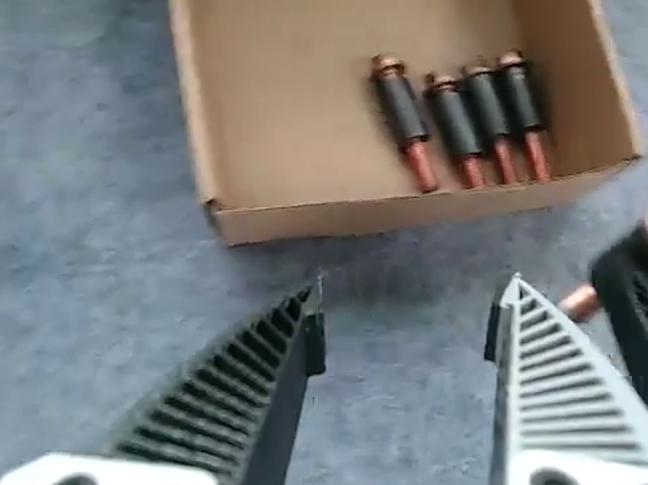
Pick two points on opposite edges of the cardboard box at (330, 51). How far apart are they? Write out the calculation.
True size ≈ 18.4 cm
Endpoints: (180, 70), (603, 19)
Size in pixels = √((603 - 180)² + (70 - 19)²) = 426 px
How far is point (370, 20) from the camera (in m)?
0.326
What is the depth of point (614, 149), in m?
0.262
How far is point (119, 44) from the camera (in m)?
0.311
